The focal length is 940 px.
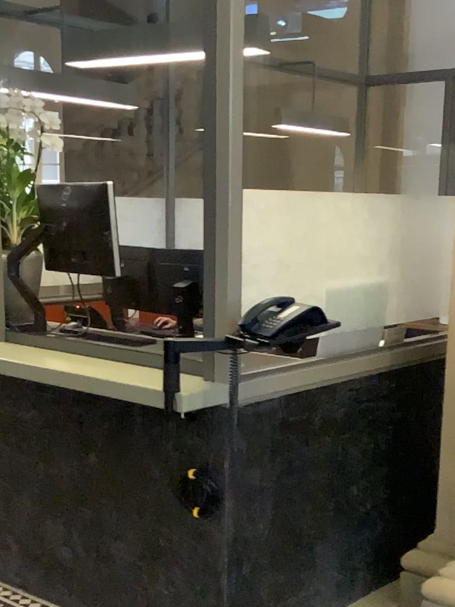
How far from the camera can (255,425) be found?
3.08 m

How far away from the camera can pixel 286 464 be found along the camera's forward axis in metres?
3.22

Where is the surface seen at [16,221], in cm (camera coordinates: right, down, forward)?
(-93, -36, 426)

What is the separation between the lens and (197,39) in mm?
3381

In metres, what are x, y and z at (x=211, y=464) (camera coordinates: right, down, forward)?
(-0.05, 0.52, 2.98)

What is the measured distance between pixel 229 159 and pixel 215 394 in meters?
0.71

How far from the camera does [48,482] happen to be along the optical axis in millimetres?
3555

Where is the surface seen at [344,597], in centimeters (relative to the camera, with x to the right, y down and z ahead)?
(45, 113, 354)

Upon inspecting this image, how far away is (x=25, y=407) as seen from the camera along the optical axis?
361cm

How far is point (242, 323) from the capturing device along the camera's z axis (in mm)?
2806

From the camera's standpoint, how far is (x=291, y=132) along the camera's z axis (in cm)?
372

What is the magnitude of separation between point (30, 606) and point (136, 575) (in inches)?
20.9

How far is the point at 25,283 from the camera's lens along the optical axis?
13.8 ft

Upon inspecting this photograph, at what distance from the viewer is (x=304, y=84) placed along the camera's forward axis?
3.75 metres
